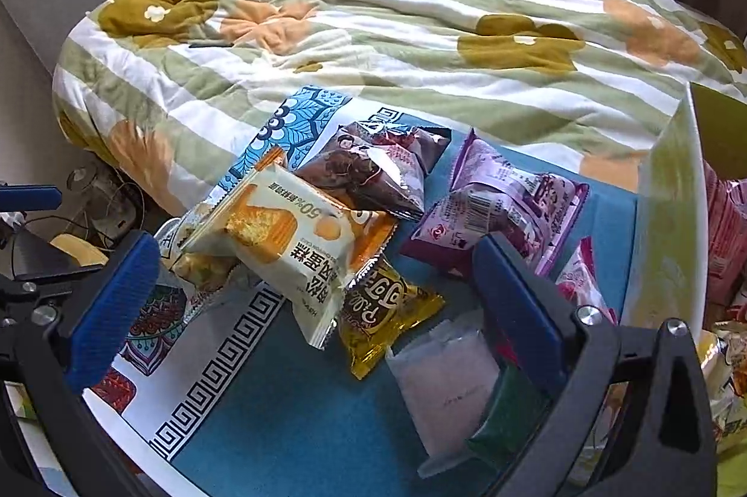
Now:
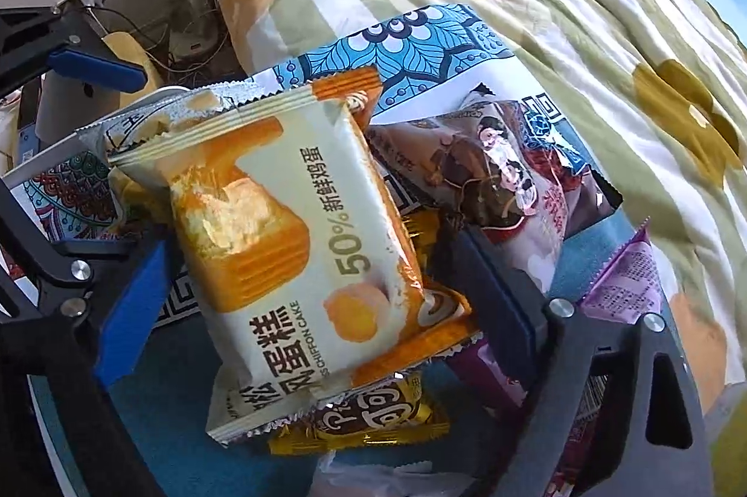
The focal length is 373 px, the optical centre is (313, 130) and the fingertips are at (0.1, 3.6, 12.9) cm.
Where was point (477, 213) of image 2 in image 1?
[360, 176]
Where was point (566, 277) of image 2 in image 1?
[442, 184]
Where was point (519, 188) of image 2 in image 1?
[371, 155]
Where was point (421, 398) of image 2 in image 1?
[402, 278]
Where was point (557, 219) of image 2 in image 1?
[403, 158]
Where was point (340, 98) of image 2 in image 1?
[270, 163]
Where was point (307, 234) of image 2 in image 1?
[290, 213]
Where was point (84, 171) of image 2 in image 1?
[154, 300]
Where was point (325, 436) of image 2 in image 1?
[372, 330]
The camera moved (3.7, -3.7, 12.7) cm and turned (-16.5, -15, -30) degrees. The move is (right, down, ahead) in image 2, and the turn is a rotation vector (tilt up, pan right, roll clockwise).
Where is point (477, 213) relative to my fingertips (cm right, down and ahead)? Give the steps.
In image 1: (360, 176)
Lens distortion: too large to triangulate
Estimated depth ≈ 11.4 cm
Right of the camera ≈ 5.5 cm
Down from the camera ≈ 2.8 cm
From the fingertips = (right, down, depth) - fingertips = (5.5, 2.8, 11.4) - (0.1, 3.6, 12.9) = (5.4, -0.8, -1.5) cm
Would the fingertips close on that exact spot? no
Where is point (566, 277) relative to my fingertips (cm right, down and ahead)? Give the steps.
In image 1: (442, 184)
Lens distortion: too large to triangulate
Estimated depth ≈ 14.0 cm
Right of the camera ≈ 12.4 cm
Down from the camera ≈ 7.1 cm
From the fingertips = (right, down, depth) - fingertips = (12.4, 7.1, 14.0) - (0.1, 3.6, 12.9) = (12.3, 3.5, 1.1) cm
Would the fingertips close on that exact spot? no
